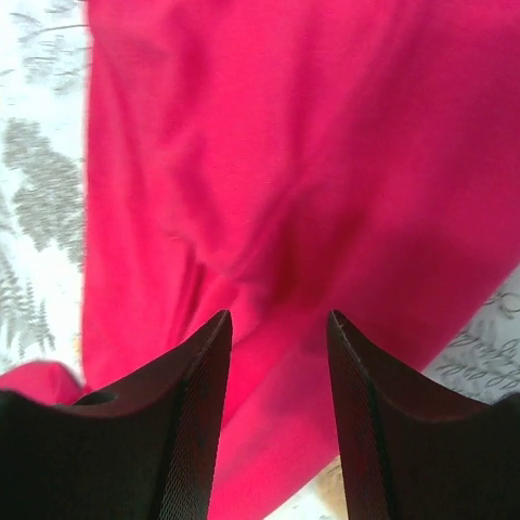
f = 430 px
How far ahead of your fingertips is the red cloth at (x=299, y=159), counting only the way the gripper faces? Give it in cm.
approximately 4.7 cm
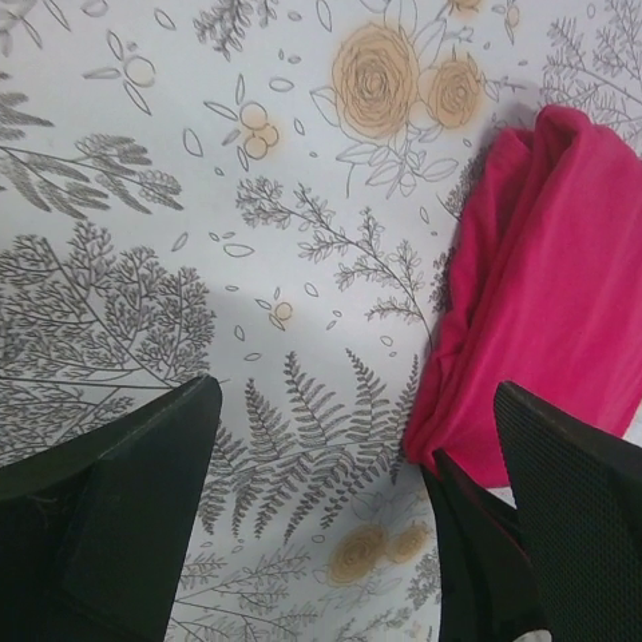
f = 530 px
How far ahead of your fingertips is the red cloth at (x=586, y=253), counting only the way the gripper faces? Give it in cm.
approximately 11.7 cm
